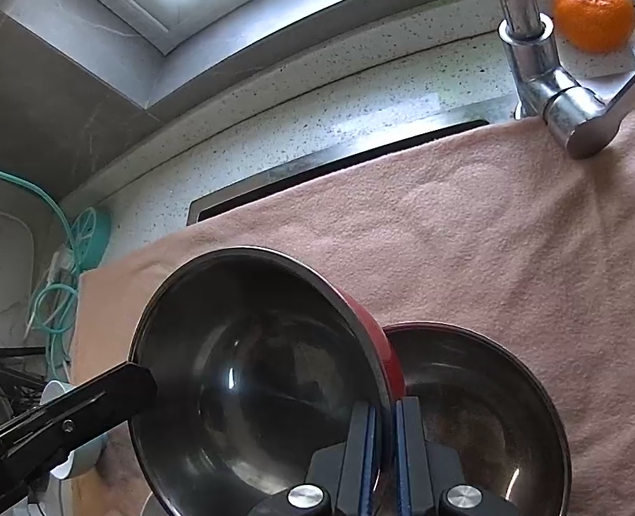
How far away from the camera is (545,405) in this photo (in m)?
0.151

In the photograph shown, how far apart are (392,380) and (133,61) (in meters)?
0.554

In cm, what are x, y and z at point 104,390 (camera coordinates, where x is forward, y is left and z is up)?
(14.1, 7.9, -4.5)

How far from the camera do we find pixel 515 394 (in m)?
0.165

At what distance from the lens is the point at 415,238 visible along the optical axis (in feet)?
0.958

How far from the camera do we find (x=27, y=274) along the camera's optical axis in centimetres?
64.7

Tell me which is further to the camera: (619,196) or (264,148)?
(264,148)

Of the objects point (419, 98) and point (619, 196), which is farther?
point (419, 98)

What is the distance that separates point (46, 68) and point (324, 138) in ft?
1.180

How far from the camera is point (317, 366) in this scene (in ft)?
0.528

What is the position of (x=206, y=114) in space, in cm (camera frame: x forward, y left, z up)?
(50.5, 13.9, 17.5)

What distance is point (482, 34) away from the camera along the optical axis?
368 mm

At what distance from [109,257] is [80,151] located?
0.167 metres

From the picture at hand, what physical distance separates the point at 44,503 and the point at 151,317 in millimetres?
674

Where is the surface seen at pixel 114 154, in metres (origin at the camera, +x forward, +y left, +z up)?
(0.595, 0.307, 0.157)

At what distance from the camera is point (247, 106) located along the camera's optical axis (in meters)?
0.493

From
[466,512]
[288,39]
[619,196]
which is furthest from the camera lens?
[288,39]

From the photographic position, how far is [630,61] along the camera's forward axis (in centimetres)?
27.4

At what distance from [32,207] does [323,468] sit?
80.2 centimetres

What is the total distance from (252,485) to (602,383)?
18.7 centimetres

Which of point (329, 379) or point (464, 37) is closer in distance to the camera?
point (329, 379)

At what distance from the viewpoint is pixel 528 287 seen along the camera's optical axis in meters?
0.235

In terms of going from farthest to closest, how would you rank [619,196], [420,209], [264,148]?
[264,148], [420,209], [619,196]
